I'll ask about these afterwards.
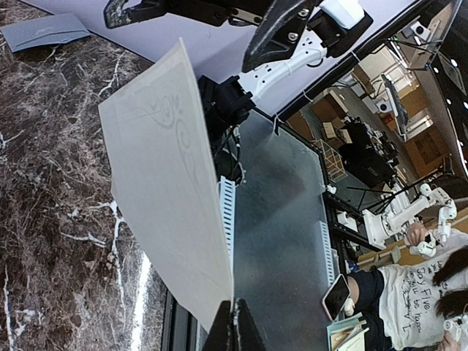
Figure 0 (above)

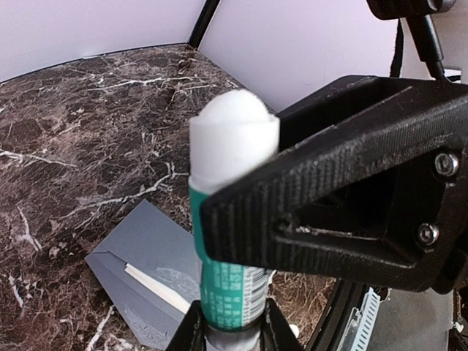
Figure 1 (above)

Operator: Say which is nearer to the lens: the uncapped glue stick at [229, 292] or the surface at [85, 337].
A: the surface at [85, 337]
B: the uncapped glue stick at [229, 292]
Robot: B
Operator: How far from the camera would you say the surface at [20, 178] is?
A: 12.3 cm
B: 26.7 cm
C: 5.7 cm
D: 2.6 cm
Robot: B
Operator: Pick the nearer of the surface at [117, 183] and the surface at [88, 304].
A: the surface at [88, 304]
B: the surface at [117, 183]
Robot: A
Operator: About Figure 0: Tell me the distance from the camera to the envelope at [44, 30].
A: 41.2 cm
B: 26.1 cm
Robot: A
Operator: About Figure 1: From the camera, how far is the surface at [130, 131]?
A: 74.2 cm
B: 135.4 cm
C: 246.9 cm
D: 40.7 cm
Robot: D
